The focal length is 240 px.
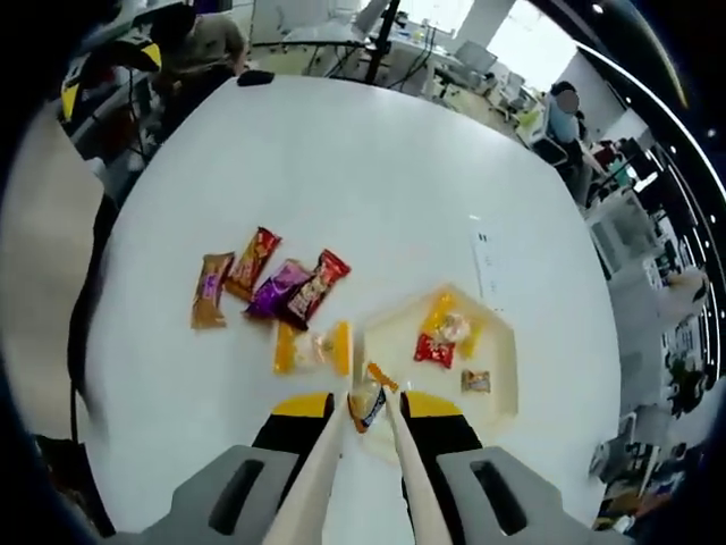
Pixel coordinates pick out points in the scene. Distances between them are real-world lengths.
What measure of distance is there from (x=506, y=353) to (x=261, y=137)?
48.9 centimetres

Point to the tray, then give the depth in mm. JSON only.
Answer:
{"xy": [499, 380], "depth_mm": 250}

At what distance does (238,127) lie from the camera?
327mm

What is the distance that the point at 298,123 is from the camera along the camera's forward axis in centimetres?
36.1

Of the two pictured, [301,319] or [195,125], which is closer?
[301,319]

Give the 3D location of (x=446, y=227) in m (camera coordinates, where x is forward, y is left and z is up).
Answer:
(0.339, -0.118, 0.078)

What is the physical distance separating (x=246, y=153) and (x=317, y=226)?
0.186 metres

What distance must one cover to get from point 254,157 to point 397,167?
0.231 metres

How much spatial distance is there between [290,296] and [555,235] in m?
0.588

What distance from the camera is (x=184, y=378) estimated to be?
0.179 m

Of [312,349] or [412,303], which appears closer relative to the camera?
[312,349]

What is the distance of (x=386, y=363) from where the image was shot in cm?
23.5

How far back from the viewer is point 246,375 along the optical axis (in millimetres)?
202

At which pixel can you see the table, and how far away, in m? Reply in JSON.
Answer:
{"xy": [374, 170], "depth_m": 0.348}

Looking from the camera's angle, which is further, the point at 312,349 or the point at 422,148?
the point at 422,148

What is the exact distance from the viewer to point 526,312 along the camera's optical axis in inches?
12.68

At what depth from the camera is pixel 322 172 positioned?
32.2 cm

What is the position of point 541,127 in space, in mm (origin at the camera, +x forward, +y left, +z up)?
(1383, -1554, 1356)

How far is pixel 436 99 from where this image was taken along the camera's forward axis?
2026 millimetres

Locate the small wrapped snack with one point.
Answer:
(368, 403)
